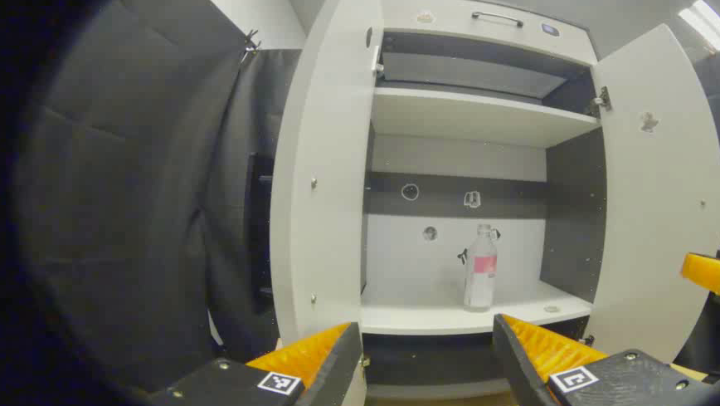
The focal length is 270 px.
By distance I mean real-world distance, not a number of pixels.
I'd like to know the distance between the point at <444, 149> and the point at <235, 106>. 88.0 cm
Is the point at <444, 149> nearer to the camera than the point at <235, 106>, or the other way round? the point at <444, 149>
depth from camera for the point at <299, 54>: 104.7 cm
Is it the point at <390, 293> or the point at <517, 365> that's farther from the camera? the point at <390, 293>
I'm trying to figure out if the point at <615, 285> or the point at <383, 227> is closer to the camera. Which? the point at <615, 285>
